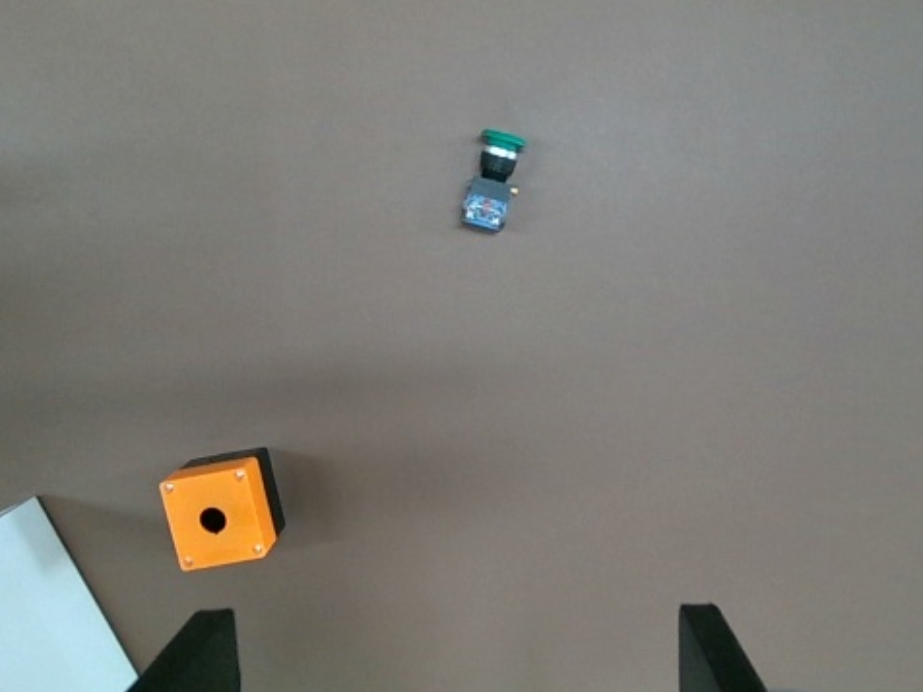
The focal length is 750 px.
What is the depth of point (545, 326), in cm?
65.7
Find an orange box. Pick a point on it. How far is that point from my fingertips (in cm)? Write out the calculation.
Where the fingertips would meet: pixel (459, 619), depth ≈ 16.4 cm
Orange box: pixel (222, 499), depth ≈ 60.8 cm
Forward = object depth - fingertip depth = 60.8 - 16.4 = 44.4 cm
Right of the fingertips ≈ -22.2 cm
Down from the fingertips ≈ 6.5 cm
Straight-line distance = √(forward² + right² + down²) = √(44.4² + (-22.2)² + 6.5²) = 50.1 cm
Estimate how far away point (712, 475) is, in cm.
68.1
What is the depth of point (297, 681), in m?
0.70
